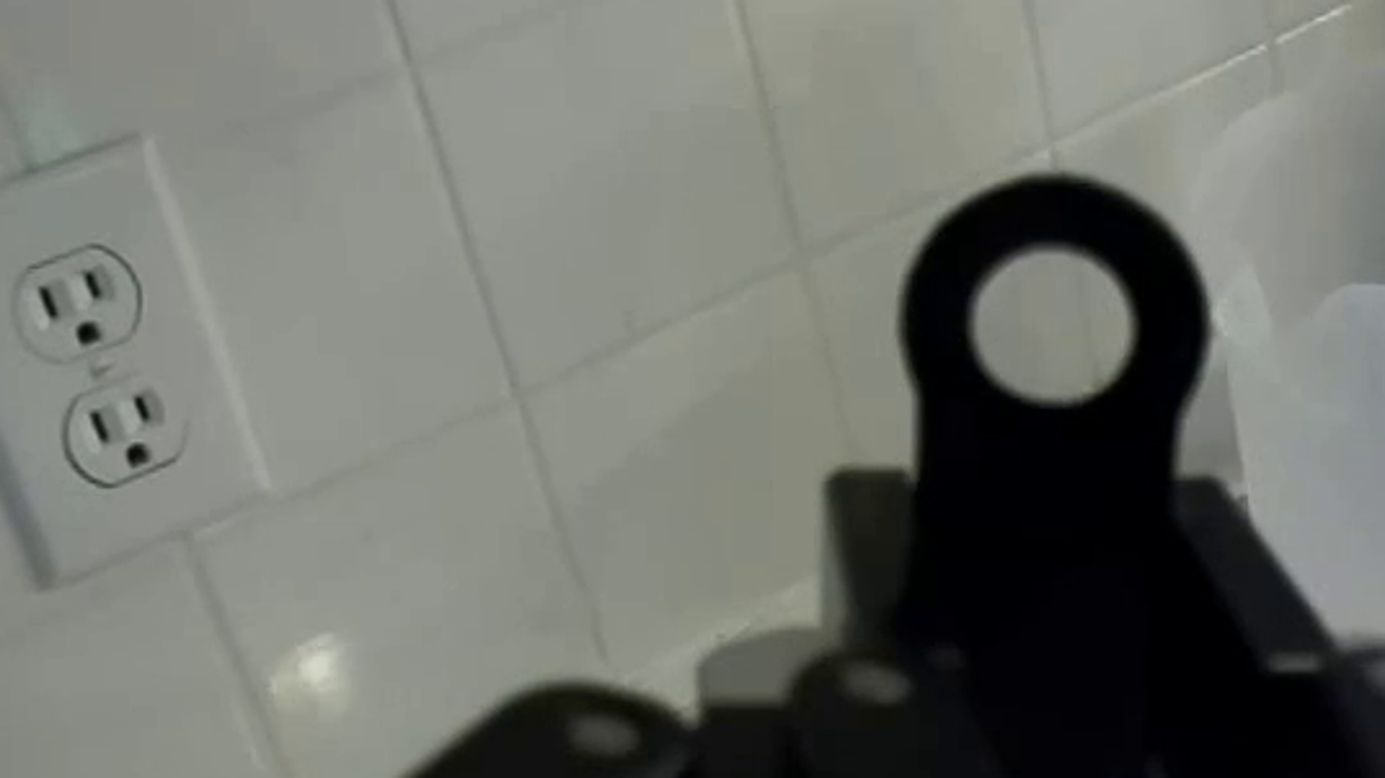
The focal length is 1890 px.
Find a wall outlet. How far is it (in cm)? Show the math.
Location: (52, 270)
Edge pixels: (19, 179), (154, 540)
Apparent size = √((154 − 19)² + (540 − 179)²) = 385 px
True size ≈ 11.1 cm
Depth = focal length × true size / apparent size = 1890 × 11.1 / 385 = 54.5 cm
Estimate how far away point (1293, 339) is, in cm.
33.4
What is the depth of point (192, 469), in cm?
55.1
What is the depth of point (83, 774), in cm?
56.0
